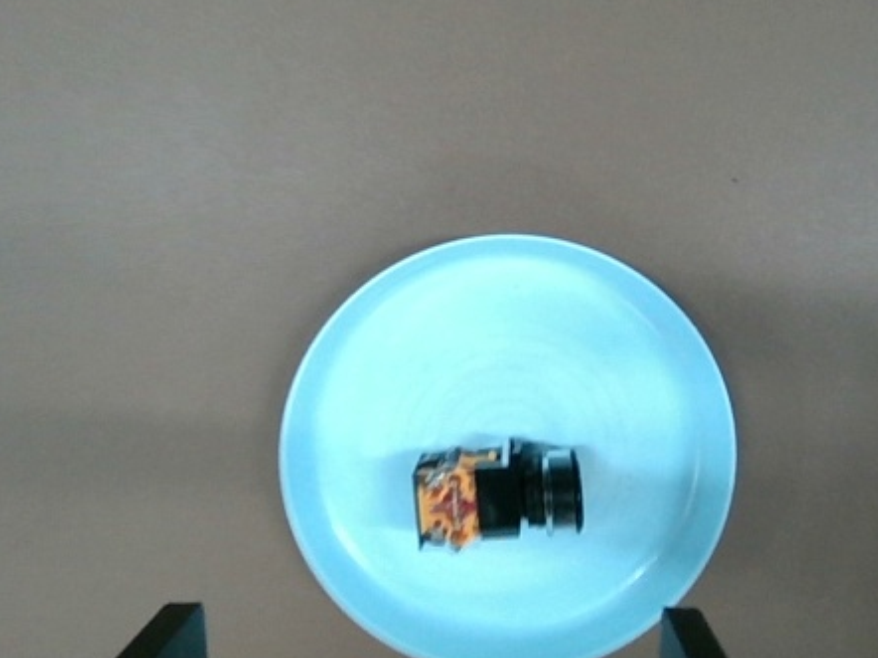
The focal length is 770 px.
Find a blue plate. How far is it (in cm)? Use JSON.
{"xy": [481, 340], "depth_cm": 32.1}
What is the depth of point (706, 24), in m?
0.307
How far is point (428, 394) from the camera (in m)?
0.324
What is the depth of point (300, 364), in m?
0.307
